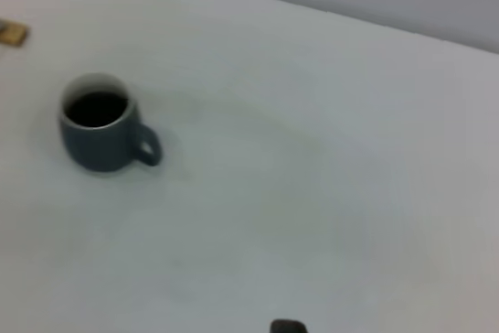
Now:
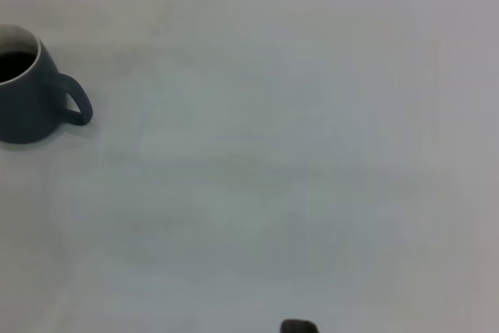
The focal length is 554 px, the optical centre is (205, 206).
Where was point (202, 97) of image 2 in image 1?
[259, 156]
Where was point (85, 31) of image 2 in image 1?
[169, 76]
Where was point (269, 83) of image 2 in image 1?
[320, 154]
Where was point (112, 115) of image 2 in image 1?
[179, 159]
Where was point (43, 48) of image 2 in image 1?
[133, 104]
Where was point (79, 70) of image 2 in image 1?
[158, 112]
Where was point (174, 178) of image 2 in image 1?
[221, 227]
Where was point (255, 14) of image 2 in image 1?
[321, 85]
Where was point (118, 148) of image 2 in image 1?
[179, 190]
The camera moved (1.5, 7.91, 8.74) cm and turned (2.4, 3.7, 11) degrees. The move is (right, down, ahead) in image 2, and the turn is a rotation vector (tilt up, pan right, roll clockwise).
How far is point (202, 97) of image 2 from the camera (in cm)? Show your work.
In image 1: (259, 156)
Lens distortion: small
With the camera's turn undone = (259, 156) rotated by (-2.4, -3.7, -11) degrees = (215, 173)
Parallax in y = 173 - 97 = 76 px
Pixels from centre = 173 - 206 = -33 px
Depth = (focal length × move down - pixels from centre × move ahead) / parallax = (554 × 7.91 - (-33) × 8.74) / 76 = (4382.14 - (-288.42)) / 76 = 4670.56 / 76 = 61.5 cm
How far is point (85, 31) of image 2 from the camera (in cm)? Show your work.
In image 1: (169, 76)
Lens distortion: small
With the camera's turn undone = (169, 76) rotated by (-2.4, -3.7, -11) degrees = (112, 112)
Parallax in y = 112 - 31 = 81 px
Pixels from centre = 112 - 206 = -94 px
Depth = (focal length × move down - pixels from centre × move ahead) / parallax = (554 × 7.91 - (-94) × 8.74) / 81 = (4382.14 - (-821.56)) / 81 = 5203.7 / 81 = 64.2 cm
